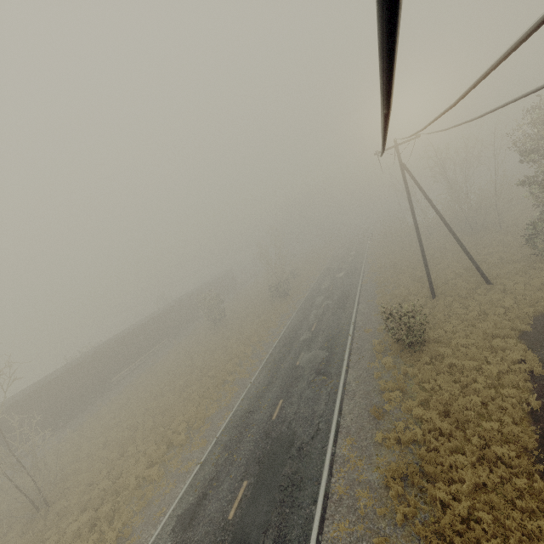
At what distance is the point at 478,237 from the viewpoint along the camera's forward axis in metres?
29.2

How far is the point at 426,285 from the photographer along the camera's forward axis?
23.6 metres

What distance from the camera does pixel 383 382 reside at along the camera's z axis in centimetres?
1456

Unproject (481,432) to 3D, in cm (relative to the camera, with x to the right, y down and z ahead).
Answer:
(773, 591, 1004)

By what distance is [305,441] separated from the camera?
512 inches

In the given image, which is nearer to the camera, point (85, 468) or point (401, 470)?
point (401, 470)

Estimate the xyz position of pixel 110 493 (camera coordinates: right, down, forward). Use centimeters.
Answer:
(-911, 1246, 1530)

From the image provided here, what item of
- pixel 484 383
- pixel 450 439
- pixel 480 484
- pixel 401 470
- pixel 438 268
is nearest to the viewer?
pixel 480 484

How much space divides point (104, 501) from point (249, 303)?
104 ft

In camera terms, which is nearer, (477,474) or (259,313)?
(477,474)

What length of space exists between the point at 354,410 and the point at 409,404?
278cm

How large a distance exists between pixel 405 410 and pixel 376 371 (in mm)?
3523

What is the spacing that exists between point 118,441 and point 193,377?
7.03m

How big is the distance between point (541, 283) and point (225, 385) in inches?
913

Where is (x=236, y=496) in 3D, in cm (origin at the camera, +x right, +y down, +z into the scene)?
(-151, 962, 1164)

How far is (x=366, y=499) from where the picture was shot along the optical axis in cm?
973

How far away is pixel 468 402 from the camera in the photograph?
37.6 feet

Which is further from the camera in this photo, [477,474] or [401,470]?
[401,470]

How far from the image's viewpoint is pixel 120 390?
30.4 meters

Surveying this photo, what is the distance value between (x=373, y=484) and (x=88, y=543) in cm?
1287

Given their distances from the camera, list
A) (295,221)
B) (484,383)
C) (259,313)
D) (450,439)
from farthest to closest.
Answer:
(295,221) → (259,313) → (484,383) → (450,439)

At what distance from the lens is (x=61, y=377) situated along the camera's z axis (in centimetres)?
2683
